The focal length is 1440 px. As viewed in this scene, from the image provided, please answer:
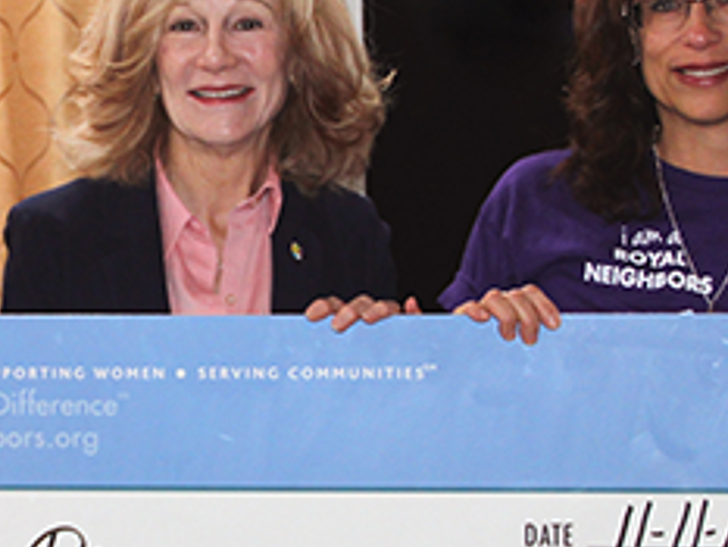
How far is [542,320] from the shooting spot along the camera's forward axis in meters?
1.32

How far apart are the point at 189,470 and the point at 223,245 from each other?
35 centimetres

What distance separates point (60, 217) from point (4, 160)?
1208 mm

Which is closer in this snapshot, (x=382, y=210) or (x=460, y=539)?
(x=460, y=539)

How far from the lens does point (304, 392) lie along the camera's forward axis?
1.30m

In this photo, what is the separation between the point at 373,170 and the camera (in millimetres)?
2531

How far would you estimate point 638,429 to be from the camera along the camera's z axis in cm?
132

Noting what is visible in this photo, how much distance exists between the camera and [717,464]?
1.32m

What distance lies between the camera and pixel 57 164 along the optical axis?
266 cm

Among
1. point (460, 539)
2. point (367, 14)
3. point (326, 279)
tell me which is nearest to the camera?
point (460, 539)

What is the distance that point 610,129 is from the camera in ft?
5.11

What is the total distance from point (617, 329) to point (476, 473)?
18 cm

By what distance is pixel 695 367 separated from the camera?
4.33ft

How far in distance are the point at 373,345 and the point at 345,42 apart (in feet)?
1.54

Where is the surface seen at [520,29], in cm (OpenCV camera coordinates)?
(26, -41, 253)

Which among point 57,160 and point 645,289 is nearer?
point 645,289

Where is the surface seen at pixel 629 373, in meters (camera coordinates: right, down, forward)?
(0.23, 0.09, 1.32)

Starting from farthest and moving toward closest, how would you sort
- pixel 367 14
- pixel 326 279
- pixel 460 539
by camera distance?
pixel 367 14, pixel 326 279, pixel 460 539

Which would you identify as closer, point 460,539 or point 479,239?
point 460,539

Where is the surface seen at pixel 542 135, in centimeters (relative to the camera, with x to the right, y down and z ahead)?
(30, -23, 255)

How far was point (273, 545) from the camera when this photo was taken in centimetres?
129

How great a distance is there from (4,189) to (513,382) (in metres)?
1.58

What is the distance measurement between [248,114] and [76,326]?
14.9 inches
